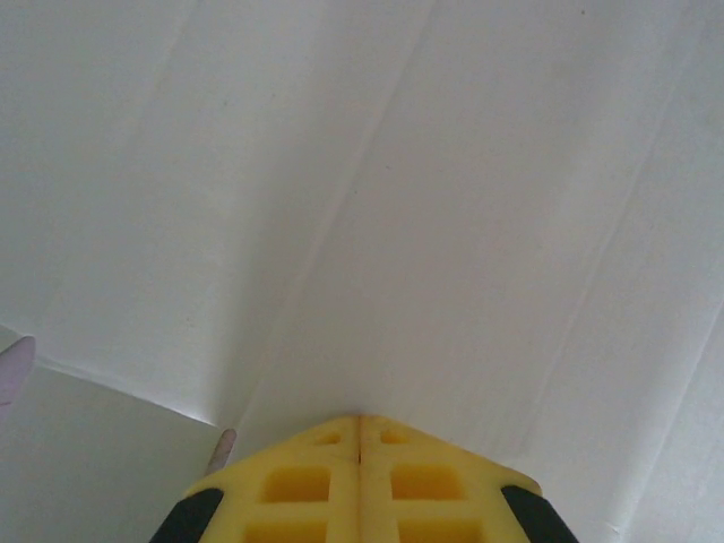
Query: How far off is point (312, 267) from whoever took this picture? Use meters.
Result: 0.088 m
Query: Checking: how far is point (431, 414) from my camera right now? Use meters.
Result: 0.096 m
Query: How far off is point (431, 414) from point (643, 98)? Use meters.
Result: 0.088 m
